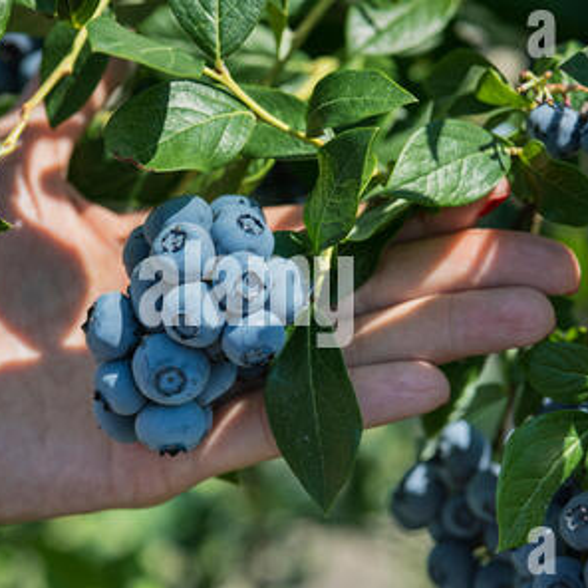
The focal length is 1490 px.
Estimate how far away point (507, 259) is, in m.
0.395
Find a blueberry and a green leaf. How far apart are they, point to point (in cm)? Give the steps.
Blueberry: pixel (169, 370), depth ≈ 34.2 cm
Green leaf: pixel (314, 414), depth ≈ 34.4 cm
Gap across the image ≈ 3.5 cm
Depth gap = 34.4 − 34.2 = 0.2 cm
Straight-line distance = √(gap across the image² + depth gap²) = √(3.5² + 0.2²) = 3.5 cm
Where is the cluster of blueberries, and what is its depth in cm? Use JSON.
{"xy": [189, 320], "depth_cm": 33.3}
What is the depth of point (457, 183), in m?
0.344
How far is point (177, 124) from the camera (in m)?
0.333
